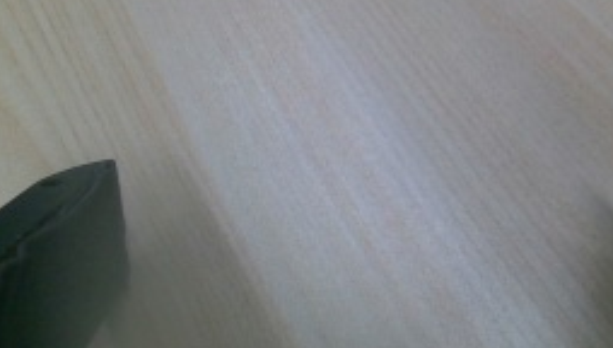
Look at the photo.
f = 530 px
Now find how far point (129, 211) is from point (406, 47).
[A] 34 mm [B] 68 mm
[B]
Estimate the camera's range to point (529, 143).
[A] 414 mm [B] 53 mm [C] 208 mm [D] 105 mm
[D]
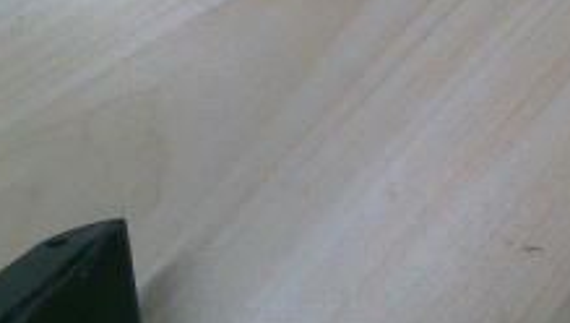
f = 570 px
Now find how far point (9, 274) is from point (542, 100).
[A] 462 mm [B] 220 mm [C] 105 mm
[C]
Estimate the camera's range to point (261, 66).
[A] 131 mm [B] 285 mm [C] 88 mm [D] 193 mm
[A]
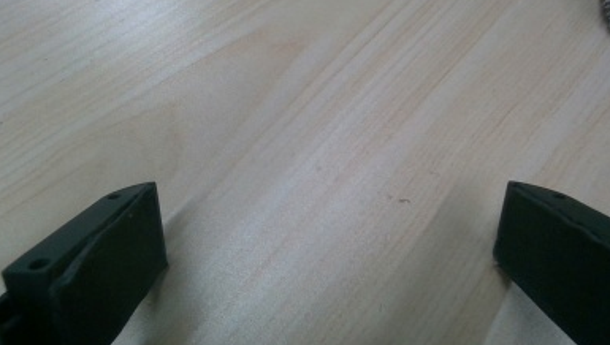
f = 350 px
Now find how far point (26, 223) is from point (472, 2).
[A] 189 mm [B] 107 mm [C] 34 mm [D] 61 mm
[A]
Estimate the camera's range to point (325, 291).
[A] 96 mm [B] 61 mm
[A]
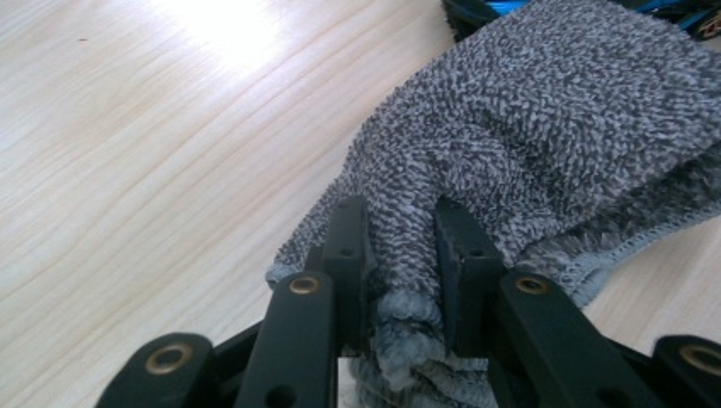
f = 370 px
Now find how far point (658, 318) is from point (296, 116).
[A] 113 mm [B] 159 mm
[B]
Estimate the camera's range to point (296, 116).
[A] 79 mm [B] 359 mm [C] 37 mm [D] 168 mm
[D]
